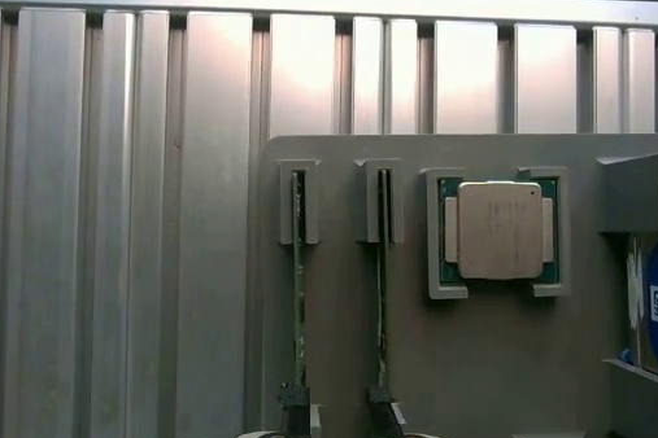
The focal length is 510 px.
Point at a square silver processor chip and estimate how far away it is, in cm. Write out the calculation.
Position in the image: (500, 213)
Opposite edges: (500, 182), (500, 279)
Size in pixels = 279 - 182 = 97 px
True size ≈ 4.3 cm
Depth = focal length · true size / size in pixels = 510 · 4.3 / 97 = 22.6 cm
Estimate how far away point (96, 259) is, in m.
0.239
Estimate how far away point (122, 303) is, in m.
0.238
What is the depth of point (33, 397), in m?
0.234
